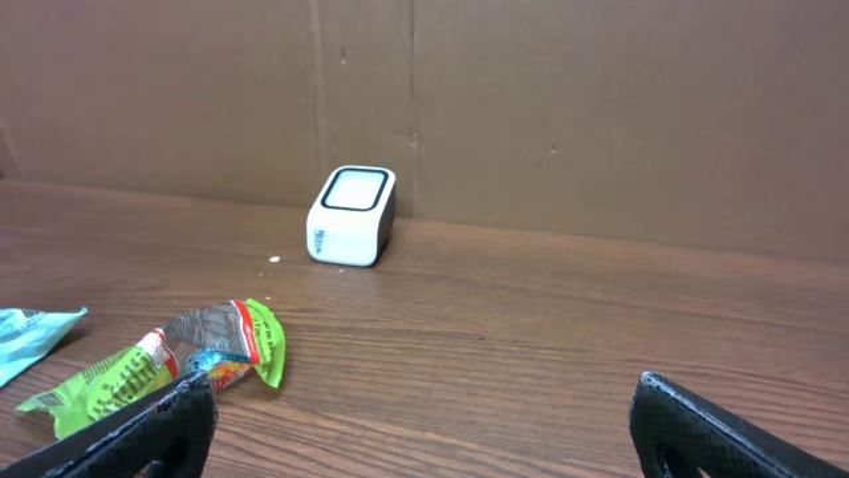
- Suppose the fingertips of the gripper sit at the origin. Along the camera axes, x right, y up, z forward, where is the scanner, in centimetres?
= (-7.9, 5.9, 41.5)
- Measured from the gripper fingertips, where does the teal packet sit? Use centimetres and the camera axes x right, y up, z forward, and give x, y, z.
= (-33.3, -5.2, 27.2)
